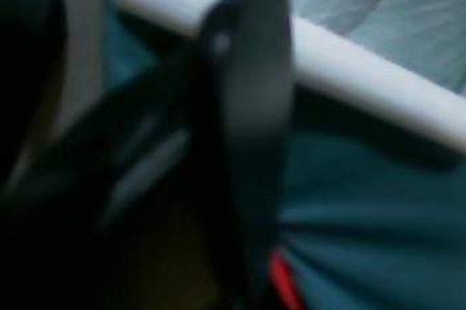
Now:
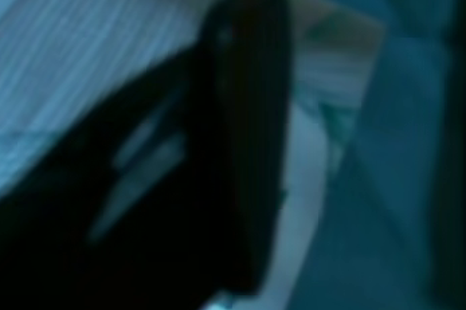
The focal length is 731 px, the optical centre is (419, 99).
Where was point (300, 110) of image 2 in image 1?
out of view
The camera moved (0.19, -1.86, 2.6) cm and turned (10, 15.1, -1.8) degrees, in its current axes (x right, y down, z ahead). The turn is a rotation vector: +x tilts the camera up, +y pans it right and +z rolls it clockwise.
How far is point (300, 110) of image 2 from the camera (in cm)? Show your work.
In image 1: out of view, so can't triangulate
Depth by eye ≈ 20.7 cm
